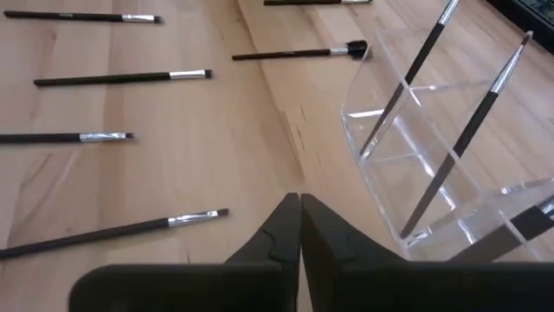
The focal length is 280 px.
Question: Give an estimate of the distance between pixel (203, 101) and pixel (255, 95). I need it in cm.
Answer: 4.6

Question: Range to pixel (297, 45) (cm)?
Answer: 30.2

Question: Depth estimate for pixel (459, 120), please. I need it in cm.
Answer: 27.0

